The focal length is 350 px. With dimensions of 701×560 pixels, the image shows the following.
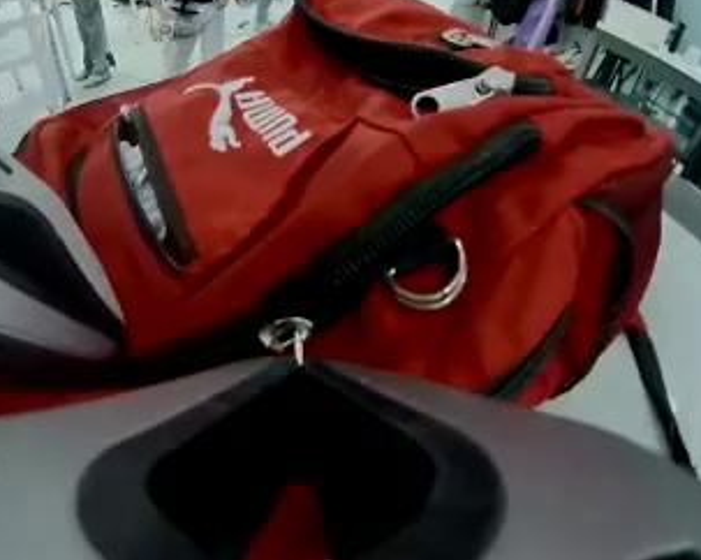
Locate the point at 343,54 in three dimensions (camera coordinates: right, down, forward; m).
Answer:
(-0.001, -0.125, 0.168)

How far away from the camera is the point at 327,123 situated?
170 mm

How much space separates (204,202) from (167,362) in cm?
7.4

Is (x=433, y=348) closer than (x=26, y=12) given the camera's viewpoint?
Yes

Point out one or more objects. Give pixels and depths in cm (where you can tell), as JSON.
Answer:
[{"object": "small metal zipper slider", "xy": [283, 341]}, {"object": "black zipper track", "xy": [415, 220], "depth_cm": 12.3}]

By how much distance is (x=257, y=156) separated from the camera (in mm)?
166

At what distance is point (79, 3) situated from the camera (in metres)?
1.425

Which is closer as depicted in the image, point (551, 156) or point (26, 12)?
point (551, 156)

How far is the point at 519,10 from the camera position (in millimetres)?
1731

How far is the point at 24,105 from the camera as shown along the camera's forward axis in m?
1.606

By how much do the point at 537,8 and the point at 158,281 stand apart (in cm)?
256.3

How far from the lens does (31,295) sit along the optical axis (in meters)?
0.103

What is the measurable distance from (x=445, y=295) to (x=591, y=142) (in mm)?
107

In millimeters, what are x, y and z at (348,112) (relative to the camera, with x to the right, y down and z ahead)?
(0, -86, 166)

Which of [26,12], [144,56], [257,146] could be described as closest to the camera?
[257,146]

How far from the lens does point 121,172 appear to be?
15.3cm

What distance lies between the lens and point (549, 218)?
13.1 cm

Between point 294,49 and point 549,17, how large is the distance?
2383 mm
